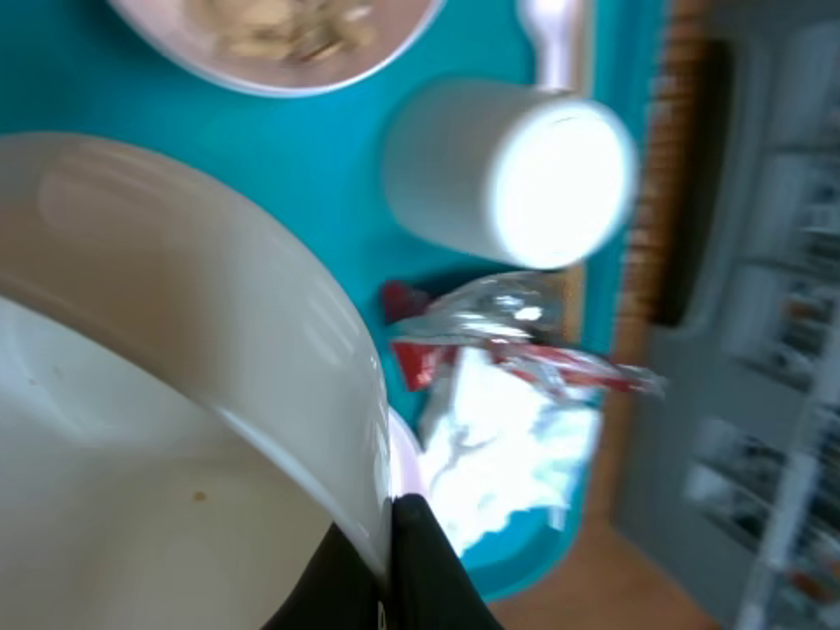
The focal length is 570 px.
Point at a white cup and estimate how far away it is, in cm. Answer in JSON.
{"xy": [508, 167], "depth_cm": 18.0}
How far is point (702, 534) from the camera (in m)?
0.324
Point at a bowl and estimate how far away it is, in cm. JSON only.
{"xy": [168, 34], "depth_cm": 18.1}
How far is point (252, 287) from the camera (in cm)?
8.4
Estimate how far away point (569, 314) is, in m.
0.299
